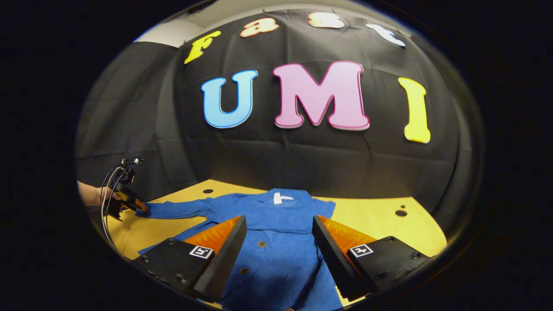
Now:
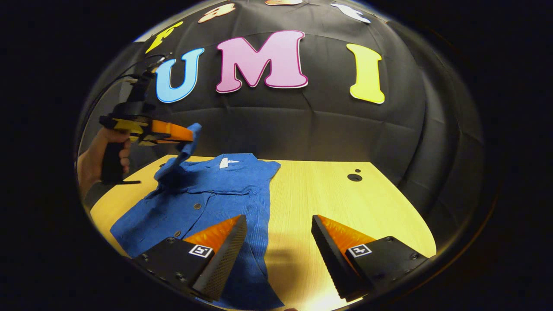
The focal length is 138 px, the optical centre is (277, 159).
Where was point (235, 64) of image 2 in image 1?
[296, 96]
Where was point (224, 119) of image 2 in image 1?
[282, 154]
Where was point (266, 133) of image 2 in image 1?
[324, 172]
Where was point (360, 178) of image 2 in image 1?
[405, 213]
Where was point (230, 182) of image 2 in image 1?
[291, 220]
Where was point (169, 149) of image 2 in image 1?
[211, 173]
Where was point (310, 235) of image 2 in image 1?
hidden
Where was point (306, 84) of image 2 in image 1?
[367, 125]
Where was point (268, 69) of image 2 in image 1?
[331, 107]
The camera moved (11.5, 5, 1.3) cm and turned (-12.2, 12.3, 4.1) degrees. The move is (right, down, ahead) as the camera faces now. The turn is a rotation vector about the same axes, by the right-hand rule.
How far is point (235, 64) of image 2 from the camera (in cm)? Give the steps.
Same point in image 1: (296, 96)
Lens distortion: too large to triangulate
Depth by eye: about 39.0 cm
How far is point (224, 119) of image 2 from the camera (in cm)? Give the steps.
Same point in image 1: (282, 154)
Lens distortion: too large to triangulate
Depth by eye: about 52.2 cm
